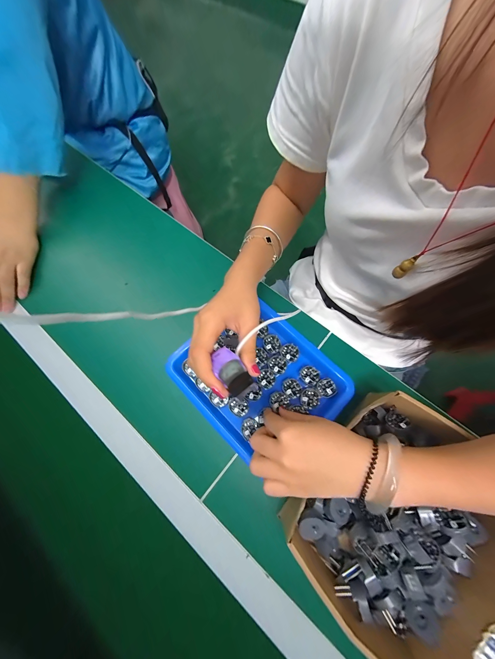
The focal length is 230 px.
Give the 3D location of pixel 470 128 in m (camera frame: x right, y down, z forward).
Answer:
(0.130, -0.117, 0.133)

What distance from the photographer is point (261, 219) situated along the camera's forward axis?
32.4 cm

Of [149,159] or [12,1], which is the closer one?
[12,1]

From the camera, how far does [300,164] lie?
25.4cm

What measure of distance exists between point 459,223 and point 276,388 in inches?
9.95

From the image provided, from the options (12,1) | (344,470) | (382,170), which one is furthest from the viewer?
(12,1)

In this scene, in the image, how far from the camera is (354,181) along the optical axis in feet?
0.65

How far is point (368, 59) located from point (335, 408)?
0.32m

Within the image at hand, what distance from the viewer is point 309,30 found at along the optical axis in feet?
0.55

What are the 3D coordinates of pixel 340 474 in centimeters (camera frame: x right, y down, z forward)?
(8.1, 12.6, 19.9)

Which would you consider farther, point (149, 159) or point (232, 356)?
point (149, 159)

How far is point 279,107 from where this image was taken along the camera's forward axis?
22.7 centimetres

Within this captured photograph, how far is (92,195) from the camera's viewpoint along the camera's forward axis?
517 millimetres

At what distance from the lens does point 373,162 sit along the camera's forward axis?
0.18 meters

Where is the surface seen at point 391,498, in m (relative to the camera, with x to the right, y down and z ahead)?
(0.115, 0.136, 0.184)

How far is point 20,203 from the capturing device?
0.39 m

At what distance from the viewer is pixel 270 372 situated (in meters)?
0.33

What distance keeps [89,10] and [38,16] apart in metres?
0.17

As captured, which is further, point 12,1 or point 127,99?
point 127,99

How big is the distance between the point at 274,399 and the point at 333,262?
220 millimetres

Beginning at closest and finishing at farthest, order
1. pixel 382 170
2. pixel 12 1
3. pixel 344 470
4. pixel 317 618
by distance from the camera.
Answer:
pixel 382 170 → pixel 344 470 → pixel 317 618 → pixel 12 1

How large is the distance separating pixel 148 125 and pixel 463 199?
0.83 meters

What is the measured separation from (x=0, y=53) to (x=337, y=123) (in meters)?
0.51
